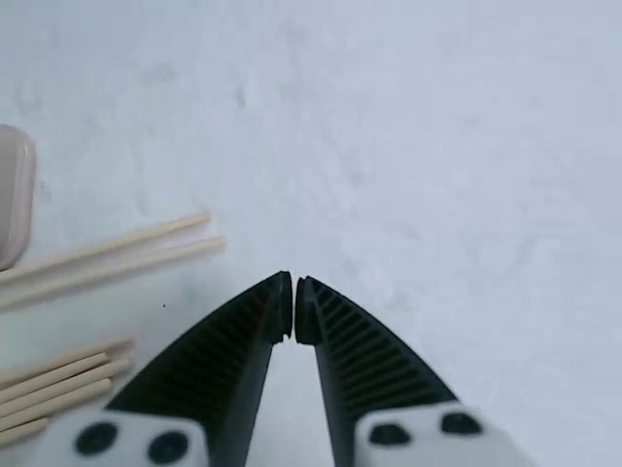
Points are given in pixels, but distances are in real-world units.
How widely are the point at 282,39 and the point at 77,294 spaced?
153mm

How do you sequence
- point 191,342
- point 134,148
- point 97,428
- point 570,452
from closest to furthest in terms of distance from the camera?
1. point 97,428
2. point 191,342
3. point 570,452
4. point 134,148

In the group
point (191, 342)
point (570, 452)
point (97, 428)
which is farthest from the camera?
point (570, 452)

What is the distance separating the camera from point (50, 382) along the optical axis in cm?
19.2

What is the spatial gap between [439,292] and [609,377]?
76 millimetres

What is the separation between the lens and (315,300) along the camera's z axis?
12.4 centimetres

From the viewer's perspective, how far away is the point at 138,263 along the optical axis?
0.198m

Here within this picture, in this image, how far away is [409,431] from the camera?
0.075 metres

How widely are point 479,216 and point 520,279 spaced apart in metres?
0.032

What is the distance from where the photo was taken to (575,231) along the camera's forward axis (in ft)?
0.633

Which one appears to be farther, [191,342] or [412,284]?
[412,284]

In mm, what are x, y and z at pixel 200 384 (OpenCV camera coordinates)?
(-21, 32, 89)

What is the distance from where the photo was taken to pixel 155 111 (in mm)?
212

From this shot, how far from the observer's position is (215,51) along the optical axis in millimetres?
217

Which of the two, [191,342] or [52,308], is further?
[52,308]

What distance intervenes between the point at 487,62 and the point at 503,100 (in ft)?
0.066

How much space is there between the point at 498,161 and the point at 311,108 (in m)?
0.089

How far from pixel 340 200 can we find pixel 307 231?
20 mm

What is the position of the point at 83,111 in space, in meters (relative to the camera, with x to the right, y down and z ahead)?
(-0.108, -0.055, 0.214)

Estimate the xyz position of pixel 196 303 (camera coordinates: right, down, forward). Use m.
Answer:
(-0.048, 0.034, 0.195)

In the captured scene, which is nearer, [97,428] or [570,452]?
[97,428]

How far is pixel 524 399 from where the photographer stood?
0.596 ft

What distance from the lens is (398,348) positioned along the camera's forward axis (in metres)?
0.102
